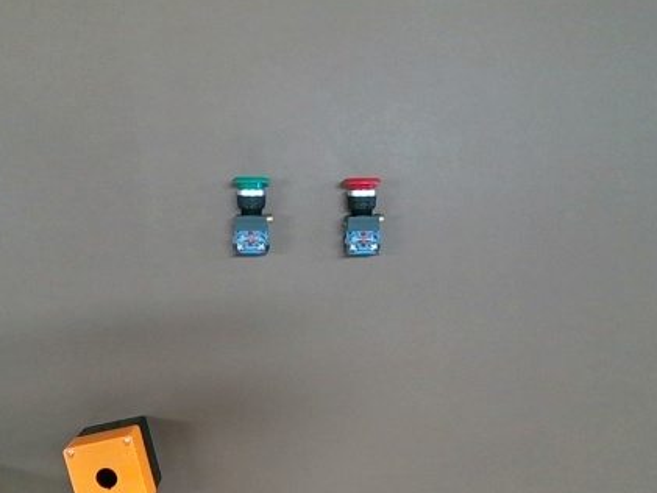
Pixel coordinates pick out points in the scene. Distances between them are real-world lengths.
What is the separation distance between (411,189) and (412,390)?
217 mm

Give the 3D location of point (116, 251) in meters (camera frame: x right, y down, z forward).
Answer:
(-0.225, 0.006, 0.627)

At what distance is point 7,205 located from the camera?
61.7 cm

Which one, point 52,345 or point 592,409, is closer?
point 52,345

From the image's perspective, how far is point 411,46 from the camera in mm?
634

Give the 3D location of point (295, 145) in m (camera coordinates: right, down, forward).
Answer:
(-0.035, -0.103, 0.633)

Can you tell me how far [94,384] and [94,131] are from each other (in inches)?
10.60

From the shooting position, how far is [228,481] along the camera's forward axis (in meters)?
0.65

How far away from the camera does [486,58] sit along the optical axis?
640 mm

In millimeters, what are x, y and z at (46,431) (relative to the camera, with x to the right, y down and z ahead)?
(-312, 204, 632)

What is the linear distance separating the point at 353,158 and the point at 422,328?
195 millimetres

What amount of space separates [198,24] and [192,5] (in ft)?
0.06

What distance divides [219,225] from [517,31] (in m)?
0.36

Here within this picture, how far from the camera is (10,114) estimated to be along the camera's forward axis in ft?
2.01

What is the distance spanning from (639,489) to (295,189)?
1.679 feet

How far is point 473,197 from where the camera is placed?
648 millimetres

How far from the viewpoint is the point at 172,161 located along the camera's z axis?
626 millimetres

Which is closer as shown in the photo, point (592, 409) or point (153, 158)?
point (153, 158)

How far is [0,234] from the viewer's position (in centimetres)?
61.8

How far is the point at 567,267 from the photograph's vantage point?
65.9 centimetres
